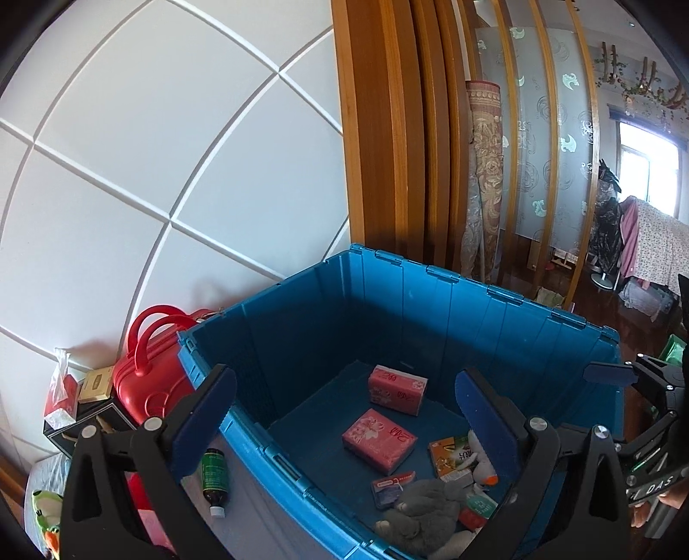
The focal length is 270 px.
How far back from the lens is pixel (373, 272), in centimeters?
54.4 centimeters.
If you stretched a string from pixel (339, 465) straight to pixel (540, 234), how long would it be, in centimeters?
133.7 centimeters.
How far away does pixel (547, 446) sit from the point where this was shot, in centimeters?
5.1 centimeters.
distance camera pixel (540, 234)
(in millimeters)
1053 millimeters.
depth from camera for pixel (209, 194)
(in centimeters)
48.5 centimeters.
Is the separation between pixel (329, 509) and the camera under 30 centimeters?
Yes.
